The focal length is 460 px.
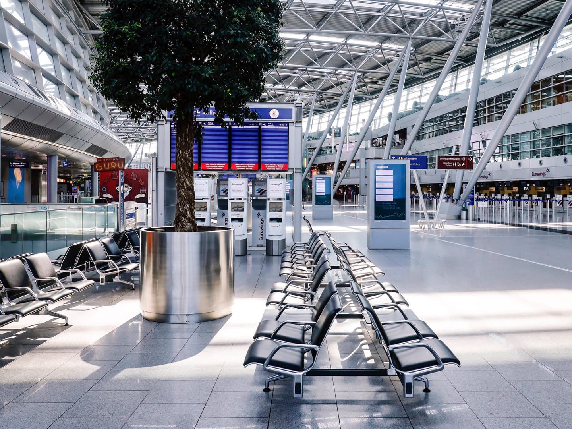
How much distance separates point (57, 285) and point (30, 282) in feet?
1.19

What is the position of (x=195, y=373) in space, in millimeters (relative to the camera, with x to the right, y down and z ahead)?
(-763, 1353, 3973)

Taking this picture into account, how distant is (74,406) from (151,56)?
3.60 meters

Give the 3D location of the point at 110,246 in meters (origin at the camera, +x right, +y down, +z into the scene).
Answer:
(-3.22, 0.58, 8.70)

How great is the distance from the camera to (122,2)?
5.28 meters

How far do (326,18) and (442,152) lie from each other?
20.3 m

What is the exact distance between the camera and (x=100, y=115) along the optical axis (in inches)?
1203

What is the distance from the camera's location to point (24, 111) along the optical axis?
16.0 metres

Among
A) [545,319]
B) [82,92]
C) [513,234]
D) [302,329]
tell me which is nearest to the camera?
[302,329]

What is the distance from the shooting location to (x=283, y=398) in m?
3.43

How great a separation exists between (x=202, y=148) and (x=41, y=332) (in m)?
7.20

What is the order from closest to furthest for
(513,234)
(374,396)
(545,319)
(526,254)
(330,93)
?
1. (374,396)
2. (545,319)
3. (526,254)
4. (513,234)
5. (330,93)

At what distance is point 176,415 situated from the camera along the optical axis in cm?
318

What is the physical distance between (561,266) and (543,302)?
3836 millimetres

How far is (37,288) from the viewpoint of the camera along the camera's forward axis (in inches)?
238

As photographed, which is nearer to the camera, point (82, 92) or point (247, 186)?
point (247, 186)

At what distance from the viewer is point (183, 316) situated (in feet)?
18.5

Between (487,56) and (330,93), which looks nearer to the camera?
(487,56)

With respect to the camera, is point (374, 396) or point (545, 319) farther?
point (545, 319)

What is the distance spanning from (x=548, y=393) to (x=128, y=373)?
11.2ft

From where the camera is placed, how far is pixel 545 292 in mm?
7035

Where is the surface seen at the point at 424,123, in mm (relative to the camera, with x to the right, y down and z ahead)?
(14240, -9328, 46447)

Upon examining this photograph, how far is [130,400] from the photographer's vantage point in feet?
11.4
